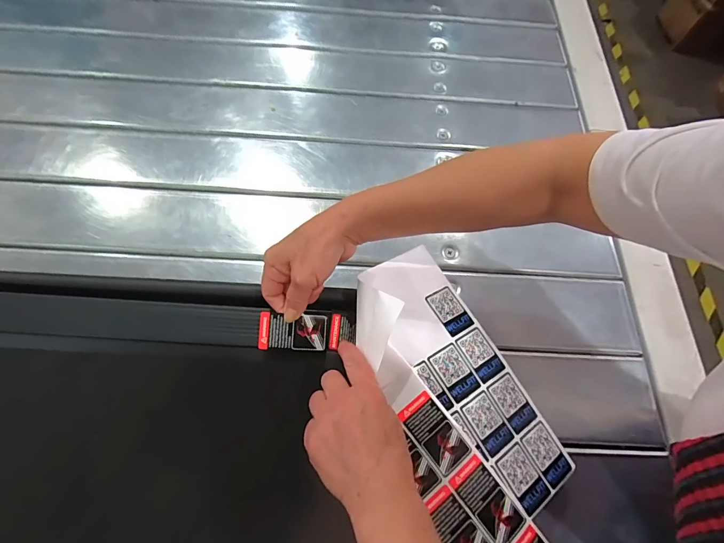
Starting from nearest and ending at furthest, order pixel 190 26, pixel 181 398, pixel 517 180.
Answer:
pixel 517 180 < pixel 181 398 < pixel 190 26

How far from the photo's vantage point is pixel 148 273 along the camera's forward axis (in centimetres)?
45.0

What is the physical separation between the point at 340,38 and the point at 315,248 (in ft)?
1.81

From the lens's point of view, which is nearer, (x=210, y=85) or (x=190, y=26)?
(x=210, y=85)

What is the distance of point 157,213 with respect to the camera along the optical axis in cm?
49.1

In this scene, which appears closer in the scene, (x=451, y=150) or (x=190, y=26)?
(x=451, y=150)

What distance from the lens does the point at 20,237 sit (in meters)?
0.48

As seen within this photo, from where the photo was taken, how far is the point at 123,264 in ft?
1.50

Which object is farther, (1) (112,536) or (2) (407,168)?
(2) (407,168)

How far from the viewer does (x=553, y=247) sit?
50.0cm

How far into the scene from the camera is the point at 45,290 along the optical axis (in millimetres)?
384

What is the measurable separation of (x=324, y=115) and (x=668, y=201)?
46.8cm

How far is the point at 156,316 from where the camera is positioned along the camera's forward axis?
1.228 feet

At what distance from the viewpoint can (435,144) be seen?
1.859ft

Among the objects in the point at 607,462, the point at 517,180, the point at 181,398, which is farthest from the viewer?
the point at 607,462

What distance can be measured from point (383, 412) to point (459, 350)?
0.12m

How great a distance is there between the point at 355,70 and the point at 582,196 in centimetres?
47.7

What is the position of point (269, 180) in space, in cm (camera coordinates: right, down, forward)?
(-14.2, -14.0, 56.7)

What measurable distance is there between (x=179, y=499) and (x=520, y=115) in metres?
0.68

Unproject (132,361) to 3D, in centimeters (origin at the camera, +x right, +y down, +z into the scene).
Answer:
(-21.8, 8.5, 35.0)

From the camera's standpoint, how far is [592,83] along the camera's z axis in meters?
0.63

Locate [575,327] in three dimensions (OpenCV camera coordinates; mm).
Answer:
(264, 69, 455)

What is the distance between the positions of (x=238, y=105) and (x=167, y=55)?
22.7 cm
